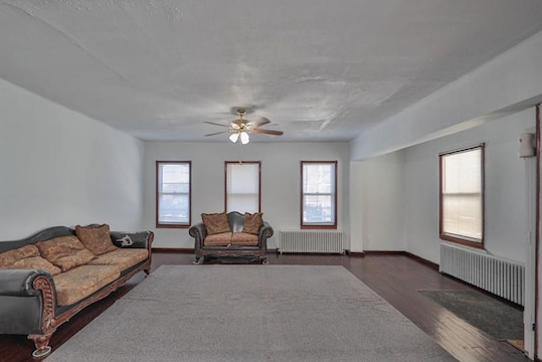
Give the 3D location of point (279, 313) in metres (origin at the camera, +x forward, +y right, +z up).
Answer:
(3.42, 0.09, -1.59)

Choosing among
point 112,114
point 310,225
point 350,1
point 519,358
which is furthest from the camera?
point 310,225

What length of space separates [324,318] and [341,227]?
414 centimetres

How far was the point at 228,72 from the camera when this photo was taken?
9.89 feet

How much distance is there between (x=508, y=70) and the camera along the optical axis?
2.70m

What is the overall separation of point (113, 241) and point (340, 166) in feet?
17.4

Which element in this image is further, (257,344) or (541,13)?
(257,344)

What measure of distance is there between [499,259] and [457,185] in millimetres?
1565

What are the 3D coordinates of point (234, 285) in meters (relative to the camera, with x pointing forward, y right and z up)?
(4.44, -0.58, -1.63)

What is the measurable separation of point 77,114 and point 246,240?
3785mm

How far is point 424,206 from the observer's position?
6284 millimetres

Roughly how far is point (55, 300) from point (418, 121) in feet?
15.7

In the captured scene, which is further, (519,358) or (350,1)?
(519,358)

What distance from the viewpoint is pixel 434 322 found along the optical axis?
337 centimetres

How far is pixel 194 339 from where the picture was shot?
275 centimetres

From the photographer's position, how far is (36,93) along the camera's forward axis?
3575 millimetres

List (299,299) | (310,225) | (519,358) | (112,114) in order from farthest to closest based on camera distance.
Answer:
1. (310,225)
2. (112,114)
3. (299,299)
4. (519,358)

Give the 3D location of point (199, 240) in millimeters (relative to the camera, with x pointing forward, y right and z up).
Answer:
(5836, -1487, -1240)

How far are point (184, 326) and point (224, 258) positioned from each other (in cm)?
334

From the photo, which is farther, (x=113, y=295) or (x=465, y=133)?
(x=465, y=133)

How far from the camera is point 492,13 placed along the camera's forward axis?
2.14 m

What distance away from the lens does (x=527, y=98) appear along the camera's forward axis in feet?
8.17

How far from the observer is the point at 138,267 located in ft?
14.5
